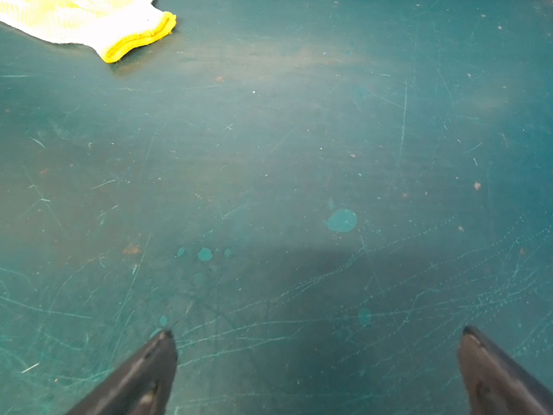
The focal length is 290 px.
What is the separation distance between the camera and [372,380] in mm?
141

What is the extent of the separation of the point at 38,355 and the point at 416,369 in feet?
0.635

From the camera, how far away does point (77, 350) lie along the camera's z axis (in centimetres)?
16.4

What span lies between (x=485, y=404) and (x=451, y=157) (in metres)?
0.168

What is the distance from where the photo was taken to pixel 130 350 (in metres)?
0.160

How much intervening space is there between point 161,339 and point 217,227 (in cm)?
10.5

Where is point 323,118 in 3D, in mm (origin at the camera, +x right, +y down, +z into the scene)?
(39, -68, 227)

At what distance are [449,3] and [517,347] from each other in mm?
336

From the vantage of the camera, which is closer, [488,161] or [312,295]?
[312,295]

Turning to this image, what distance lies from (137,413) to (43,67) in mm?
316

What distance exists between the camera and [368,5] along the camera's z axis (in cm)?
30.3

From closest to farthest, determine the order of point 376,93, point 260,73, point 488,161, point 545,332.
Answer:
1. point 545,332
2. point 488,161
3. point 376,93
4. point 260,73

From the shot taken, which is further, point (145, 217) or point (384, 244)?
point (145, 217)

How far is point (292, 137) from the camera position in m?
0.220

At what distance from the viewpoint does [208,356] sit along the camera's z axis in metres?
0.155

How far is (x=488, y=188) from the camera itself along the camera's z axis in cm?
18.5

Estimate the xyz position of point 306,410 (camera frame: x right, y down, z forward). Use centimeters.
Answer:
(1.5, 9.0, 13.9)

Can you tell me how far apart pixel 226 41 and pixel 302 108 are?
0.378ft

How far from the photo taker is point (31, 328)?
171 millimetres

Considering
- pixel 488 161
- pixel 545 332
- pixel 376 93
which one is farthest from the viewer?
pixel 376 93

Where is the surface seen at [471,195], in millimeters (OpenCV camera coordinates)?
(135, -8, 184)

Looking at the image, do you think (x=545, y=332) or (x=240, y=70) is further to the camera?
(x=240, y=70)

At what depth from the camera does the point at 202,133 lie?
0.750 feet
